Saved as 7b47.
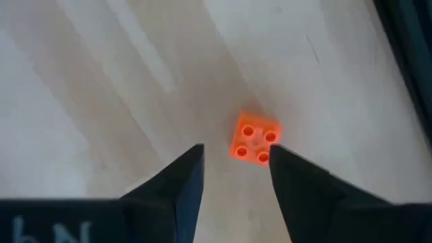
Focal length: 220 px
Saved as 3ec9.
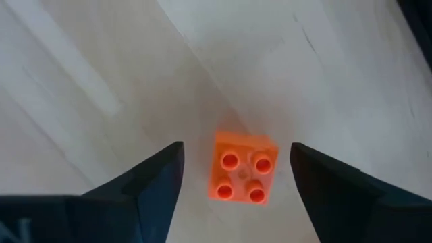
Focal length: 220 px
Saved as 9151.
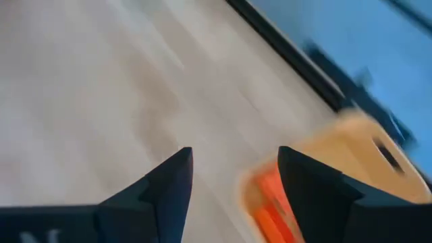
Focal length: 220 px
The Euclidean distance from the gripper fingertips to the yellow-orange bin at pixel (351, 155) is 12.2 inches.
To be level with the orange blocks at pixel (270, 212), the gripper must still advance 5.6 inches.
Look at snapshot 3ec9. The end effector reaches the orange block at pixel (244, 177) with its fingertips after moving 0.2 inches right, 0.4 inches down and 0.0 inches back.
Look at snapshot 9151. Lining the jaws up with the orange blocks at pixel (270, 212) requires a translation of 2.6 inches right and 6.7 inches down.
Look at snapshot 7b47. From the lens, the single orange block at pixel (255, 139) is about 6.5 inches away.
